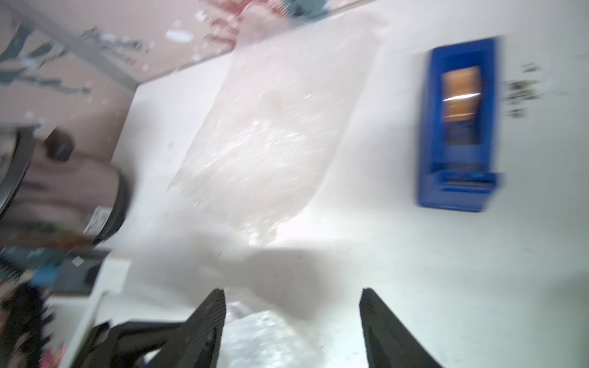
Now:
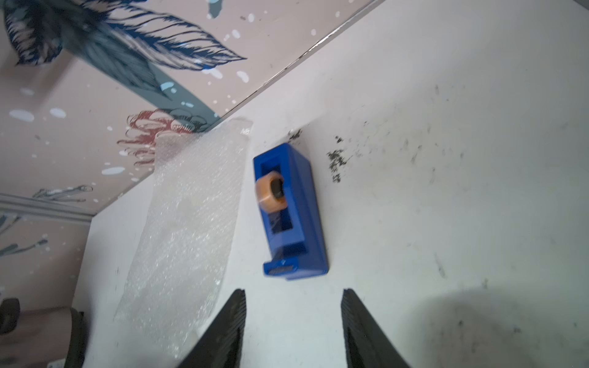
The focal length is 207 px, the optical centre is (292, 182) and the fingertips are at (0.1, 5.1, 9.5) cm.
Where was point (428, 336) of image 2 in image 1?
out of view
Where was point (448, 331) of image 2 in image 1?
out of view
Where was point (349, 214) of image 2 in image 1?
[529, 157]
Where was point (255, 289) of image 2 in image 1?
[366, 205]
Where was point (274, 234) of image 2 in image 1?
[446, 145]
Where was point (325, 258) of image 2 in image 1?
[490, 194]
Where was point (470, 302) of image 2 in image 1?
out of view
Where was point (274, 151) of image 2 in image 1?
[471, 45]
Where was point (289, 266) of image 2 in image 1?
[485, 183]
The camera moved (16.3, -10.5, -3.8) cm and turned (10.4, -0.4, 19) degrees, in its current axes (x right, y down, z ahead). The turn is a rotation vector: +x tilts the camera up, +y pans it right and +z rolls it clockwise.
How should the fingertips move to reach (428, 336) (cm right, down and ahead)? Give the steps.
Same point in image 1: out of view, so can't triangulate
Depth by eye ≈ 19.3 cm
Right of the camera ≈ 12.7 cm
Down from the camera ≈ 13.5 cm
Offset = (right, down, depth) - fingertips = (12.7, 13.5, 19.3) - (0.1, 5.1, 9.5) = (12.6, 8.4, 9.8) cm
Between the fingers? no
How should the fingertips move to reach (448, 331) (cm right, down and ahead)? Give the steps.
Same point in image 1: out of view, so can't triangulate
Depth by eye ≈ 18.8 cm
Right of the camera ≈ 14.3 cm
Down from the camera ≈ 12.7 cm
Offset = (right, down, depth) - fingertips = (14.3, 12.7, 18.8) - (0.1, 5.1, 9.5) = (14.2, 7.6, 9.3) cm
Between the fingers? no
